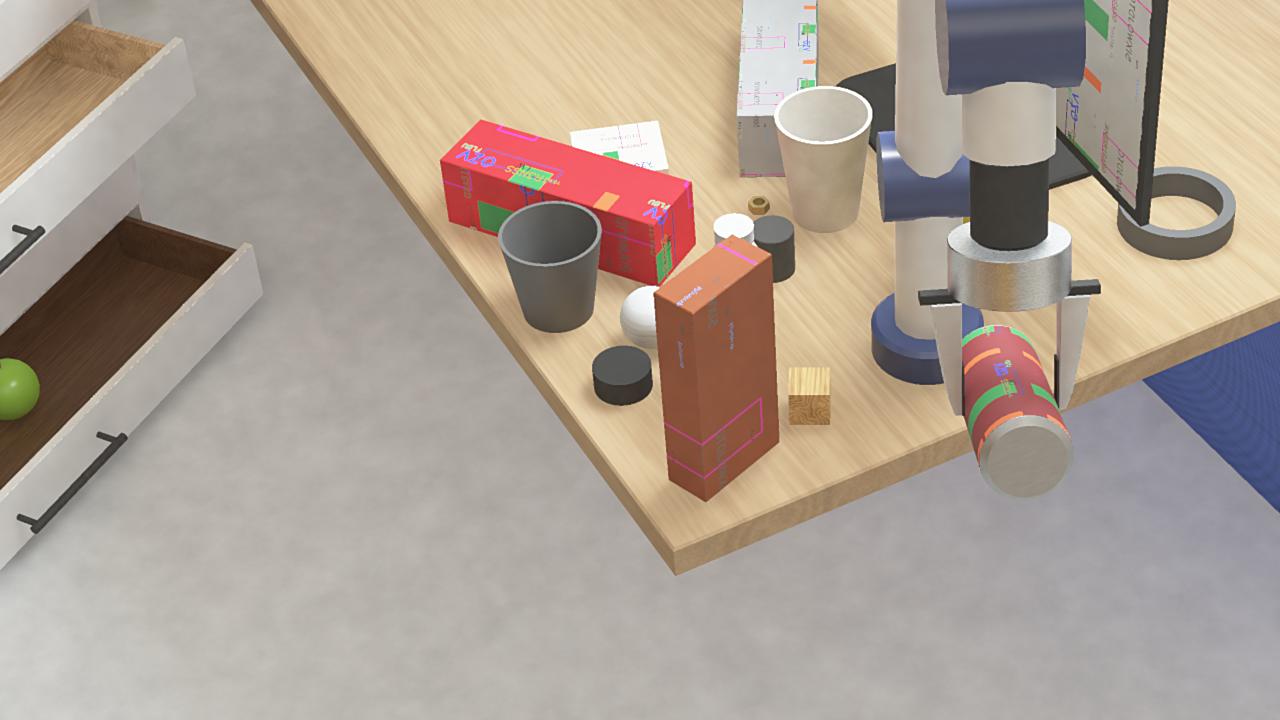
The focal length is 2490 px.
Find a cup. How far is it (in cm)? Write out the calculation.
Location: (553, 263)
Opposite edges: (549, 201), (549, 332)
Size in the image = 332 - 201 = 131 px
True size: about 10.7 cm
Distance = focal length * true size / size in the image = 2490 * 10.7 / 131 = 203.4 cm
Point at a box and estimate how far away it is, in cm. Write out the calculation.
Location: (772, 75)
Opposite edges: (738, 87), (802, 89)
Size in the image = sqrt((802 - 738)^2 + (89 - 87)^2) = 64 px
True size: about 5.6 cm
Distance = focal length * true size / size in the image = 2490 * 5.6 / 64 = 217.9 cm
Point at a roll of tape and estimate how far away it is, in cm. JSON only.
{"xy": [1183, 239], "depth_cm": 203.2}
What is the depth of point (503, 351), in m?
3.047
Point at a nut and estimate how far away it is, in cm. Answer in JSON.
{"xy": [758, 205], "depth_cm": 212.5}
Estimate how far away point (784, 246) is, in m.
2.037
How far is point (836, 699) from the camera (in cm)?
259.8
